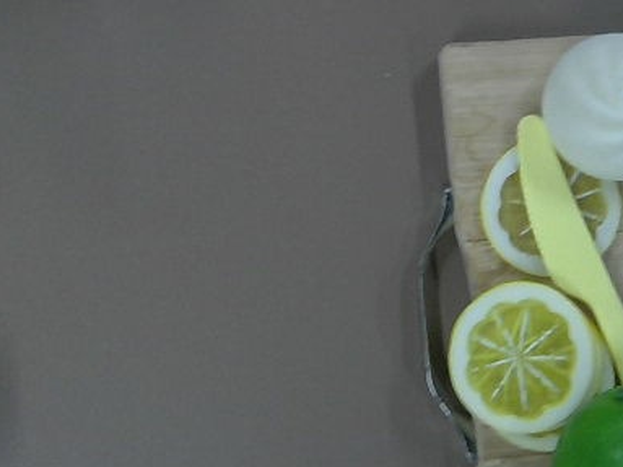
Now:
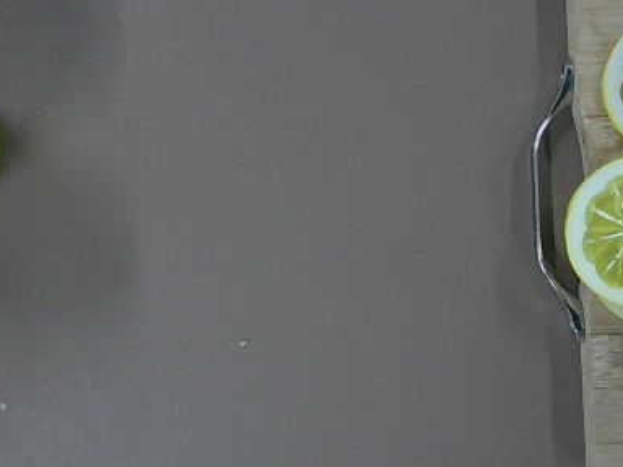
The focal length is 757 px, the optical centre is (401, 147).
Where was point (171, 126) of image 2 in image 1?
[53, 265]
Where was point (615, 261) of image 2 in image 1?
[500, 388]
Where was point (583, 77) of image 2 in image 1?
[462, 202]
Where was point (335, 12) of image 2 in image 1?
[220, 144]
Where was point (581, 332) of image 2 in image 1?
[474, 456]
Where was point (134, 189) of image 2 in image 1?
[14, 332]
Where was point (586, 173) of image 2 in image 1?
[470, 297]
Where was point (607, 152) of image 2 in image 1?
[489, 275]
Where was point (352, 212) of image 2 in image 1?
[240, 346]
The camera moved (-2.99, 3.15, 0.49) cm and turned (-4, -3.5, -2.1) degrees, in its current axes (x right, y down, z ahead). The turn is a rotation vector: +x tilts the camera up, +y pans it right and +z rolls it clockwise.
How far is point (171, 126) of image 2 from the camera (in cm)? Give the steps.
Match in image 1: (53, 265)
Lens distortion: small
Corrected for the turn = (53, 265) rotated by (4, 3.5, 2.1) degrees = (107, 198)
Parallax in y = 198 - 126 = 72 px
Pixels from centre = 198 - 147 = 51 px
Depth = (focal length × move down - pixels from centre × move ahead) / parallax = (757 × 3.15 - 51 × 0.49) / 72 = (2384.55 - 24.99) / 72 = 2359.56 / 72 = 32.8 cm
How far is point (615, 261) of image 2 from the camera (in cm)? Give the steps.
Match in image 1: (500, 388)
Lens distortion: small
Corrected for the turn = (500, 388) rotated by (4, 3.5, 2.1) degrees = (537, 337)
Parallax in x = 537 - 615 = -78 px
Pixels from centre = 537 - 401 = 136 px
Depth = (focal length × move right - pixels from centre × move ahead) / parallax = (757 × (-2.99) - 136 × 0.49) / (-78) = (-2263.43 - 66.64) / (-78) = -2330.07 / (-78) = 29.9 cm
